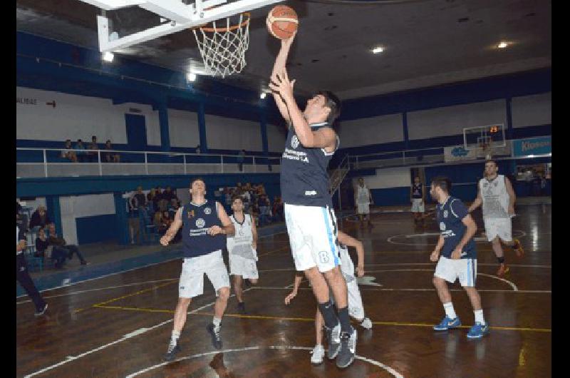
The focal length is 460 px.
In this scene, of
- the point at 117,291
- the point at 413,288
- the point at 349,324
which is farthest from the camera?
the point at 117,291

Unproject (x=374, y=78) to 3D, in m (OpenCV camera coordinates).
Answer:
(5.29, -6.52, 27.44)

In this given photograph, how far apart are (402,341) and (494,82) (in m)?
26.2

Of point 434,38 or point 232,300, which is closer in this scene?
point 232,300

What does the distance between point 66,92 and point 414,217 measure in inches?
621

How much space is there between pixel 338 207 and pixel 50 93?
18.6 m

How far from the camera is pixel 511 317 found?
5.94m

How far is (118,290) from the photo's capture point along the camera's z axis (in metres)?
10.0

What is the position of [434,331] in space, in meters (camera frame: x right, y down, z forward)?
(1.80, 1.72, 5.57)

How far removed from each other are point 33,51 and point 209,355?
14.0 m

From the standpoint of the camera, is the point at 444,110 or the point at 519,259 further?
the point at 444,110

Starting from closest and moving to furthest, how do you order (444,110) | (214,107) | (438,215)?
1. (438,215)
2. (214,107)
3. (444,110)

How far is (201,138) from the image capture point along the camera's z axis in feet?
76.4

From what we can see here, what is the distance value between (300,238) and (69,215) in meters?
18.4

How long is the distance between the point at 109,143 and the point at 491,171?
15792mm

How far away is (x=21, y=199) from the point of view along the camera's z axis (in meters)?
17.3

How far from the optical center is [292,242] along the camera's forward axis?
400 centimetres

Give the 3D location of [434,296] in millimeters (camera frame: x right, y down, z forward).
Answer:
(2384, 1705, 7367)

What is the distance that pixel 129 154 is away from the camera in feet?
70.2

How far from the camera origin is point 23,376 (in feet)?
16.9

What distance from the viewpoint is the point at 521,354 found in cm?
464

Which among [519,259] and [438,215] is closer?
[438,215]

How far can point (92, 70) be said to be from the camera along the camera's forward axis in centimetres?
1734
